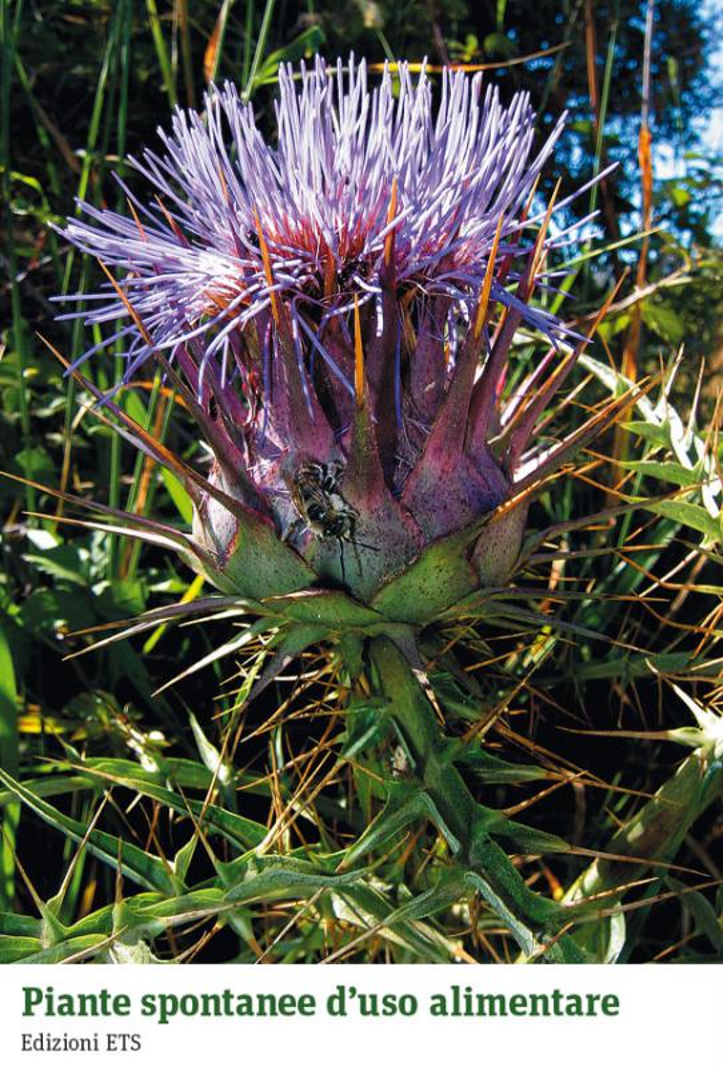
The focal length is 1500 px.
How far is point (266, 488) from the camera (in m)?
0.178
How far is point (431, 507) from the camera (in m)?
0.171
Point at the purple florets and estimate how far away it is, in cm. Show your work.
Pixel: (318, 207)
Endpoints: (86, 251), (554, 143)
Apparent size = √((554 - 86)² + (251 - 143)²) = 480 px
Real size ≈ 5.8 cm
Depth = focal length × real size / apparent size = 1500 × 5.8 / 480 = 18.1 cm
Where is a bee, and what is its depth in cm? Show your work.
Pixel: (324, 504)
Endpoints: (306, 463), (346, 580)
Apparent size = √((346 - 306)² + (580 - 463)²) = 124 px
Real size ≈ 1.4 cm
Depth = focal length × real size / apparent size = 1500 × 1.4 / 124 = 16.9 cm
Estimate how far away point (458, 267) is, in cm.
18.1
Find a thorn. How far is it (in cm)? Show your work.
Pixel: (487, 282)
Endpoints: (475, 339), (502, 215)
Apparent size = √((502 - 475)² + (339 - 215)²) = 127 px
Real size ≈ 1.4 cm
Depth = focal length × real size / apparent size = 1500 × 1.4 / 127 = 16.5 cm
